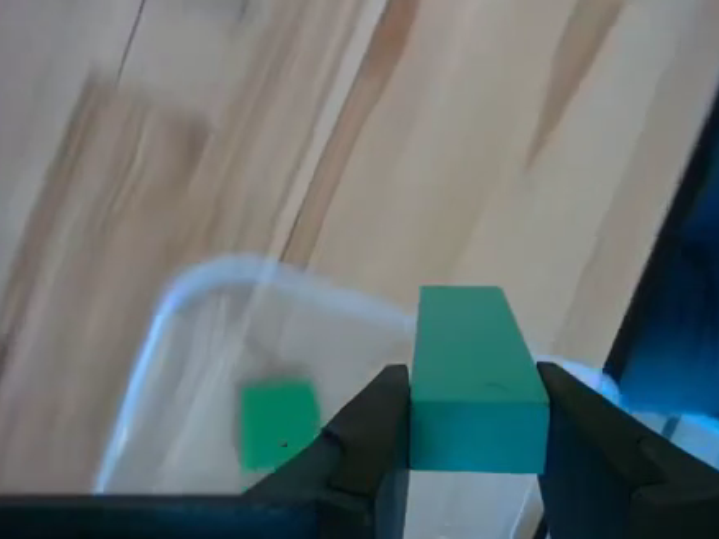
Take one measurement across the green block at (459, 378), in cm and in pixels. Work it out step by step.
Real size ≈ 2.3 cm
Opposite edges: (412, 377), (540, 381)
Size in pixels = √((540 - 412)² + (381 - 377)²) = 128 px
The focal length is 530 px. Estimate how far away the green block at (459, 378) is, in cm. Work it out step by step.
Distance from the camera = focal length · real size / size in pixels = 530 · 2.3 / 128 = 9.5 cm
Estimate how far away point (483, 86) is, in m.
0.27
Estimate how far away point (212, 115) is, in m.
0.21
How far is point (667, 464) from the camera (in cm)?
6.7
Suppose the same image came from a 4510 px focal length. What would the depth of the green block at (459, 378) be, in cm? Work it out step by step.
Distance from the camera = focal length · real size / size in pixels = 4510 · 2.3 / 128 = 81.0 cm
